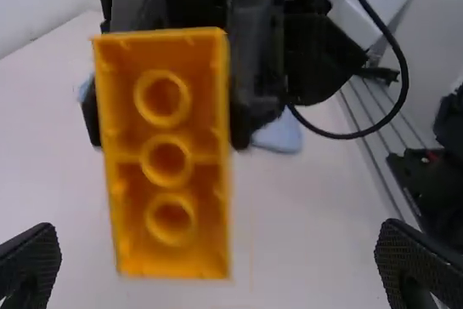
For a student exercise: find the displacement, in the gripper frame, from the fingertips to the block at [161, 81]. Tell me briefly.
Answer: Looks like 1.3 centimetres left, 4.6 centimetres up and 0.4 centimetres forward.
